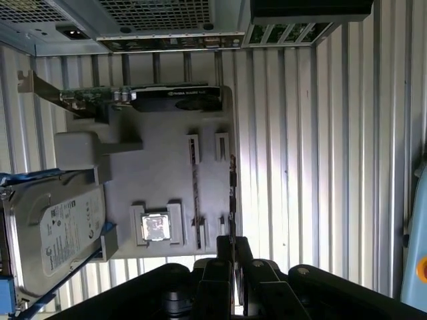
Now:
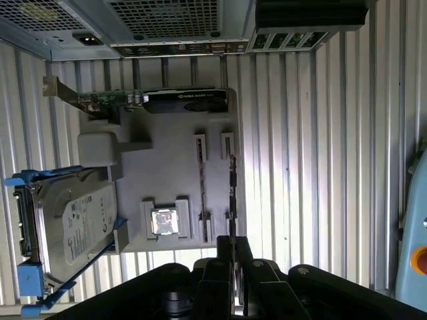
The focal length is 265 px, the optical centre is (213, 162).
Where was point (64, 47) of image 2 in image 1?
[48, 41]
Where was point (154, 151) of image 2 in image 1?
[144, 152]
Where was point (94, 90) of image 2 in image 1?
[81, 87]
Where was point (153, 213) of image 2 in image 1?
[144, 217]
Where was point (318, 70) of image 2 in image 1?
[319, 66]
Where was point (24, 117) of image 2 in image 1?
[7, 115]
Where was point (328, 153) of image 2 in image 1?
[329, 154]
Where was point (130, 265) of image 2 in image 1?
[119, 272]
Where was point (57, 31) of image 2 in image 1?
[39, 23]
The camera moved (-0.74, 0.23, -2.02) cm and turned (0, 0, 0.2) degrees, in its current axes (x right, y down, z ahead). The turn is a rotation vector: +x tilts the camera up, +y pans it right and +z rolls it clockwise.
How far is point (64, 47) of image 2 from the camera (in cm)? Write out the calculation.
Same point in image 1: (48, 41)
Lens distortion: small
Without the rotation = (48, 41) rotated by (0, 0, -0.2) degrees = (48, 42)
Shift in x = 48 - 64 = -16 px
Pixels from centre = 48 - 213 = -165 px
Depth = (focal length * move right - pixels from centre * move ahead) / shift = (265 * (-0.74) - (-165) * (-2.02)) / (-16) = (-196.1 - 333.3) / (-16) = -529.4 / (-16) = 33.1 cm
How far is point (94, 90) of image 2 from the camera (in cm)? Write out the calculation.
Same point in image 1: (81, 87)
Lens distortion: small
Without the rotation = (81, 87) rotated by (0, 0, -0.2) degrees = (81, 87)
Shift in x = 81 - 94 = -13 px
Pixels from centre = 81 - 213 = -132 px
Depth = (focal length * move right - pixels from centre * move ahead) / shift = (265 * (-0.74) - (-132) * (-2.02)) / (-13) = (-196.1 - 266.64) / (-13) = -462.74 / (-13) = 35.6 cm
